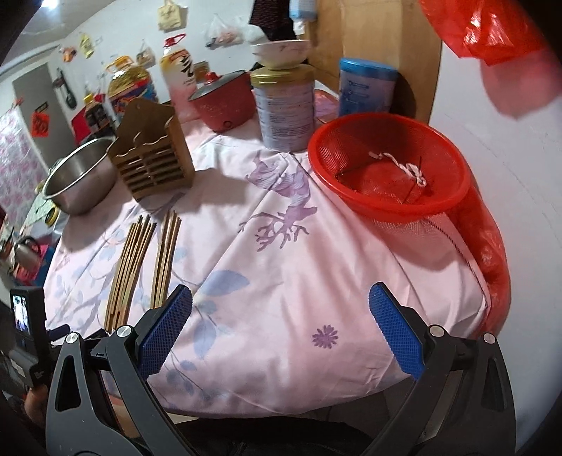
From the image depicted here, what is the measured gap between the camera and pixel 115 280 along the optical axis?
0.886ft

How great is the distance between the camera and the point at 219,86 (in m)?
0.418

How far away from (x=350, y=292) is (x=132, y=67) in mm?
846

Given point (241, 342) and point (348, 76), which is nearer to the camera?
point (241, 342)

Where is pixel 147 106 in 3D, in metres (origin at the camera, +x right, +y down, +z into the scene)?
(-0.251, -0.222, 0.303)

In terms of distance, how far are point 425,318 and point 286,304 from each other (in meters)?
0.167

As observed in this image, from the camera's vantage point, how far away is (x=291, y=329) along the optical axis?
0.210 meters

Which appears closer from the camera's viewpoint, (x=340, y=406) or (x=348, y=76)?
(x=340, y=406)

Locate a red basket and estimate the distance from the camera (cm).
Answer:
[386, 168], 35.8 cm

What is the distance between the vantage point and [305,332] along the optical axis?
205 mm

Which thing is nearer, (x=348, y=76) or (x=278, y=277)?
(x=278, y=277)

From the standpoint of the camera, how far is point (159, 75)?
5.971 ft

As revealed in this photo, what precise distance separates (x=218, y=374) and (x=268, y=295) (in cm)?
11.3

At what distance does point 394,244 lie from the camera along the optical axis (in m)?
0.270

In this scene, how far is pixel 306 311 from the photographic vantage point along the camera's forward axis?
222 mm

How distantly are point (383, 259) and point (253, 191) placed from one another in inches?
9.30

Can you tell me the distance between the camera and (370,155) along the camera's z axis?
387 millimetres

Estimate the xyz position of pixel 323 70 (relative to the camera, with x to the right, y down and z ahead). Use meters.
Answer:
(0.186, -0.680, 0.763)
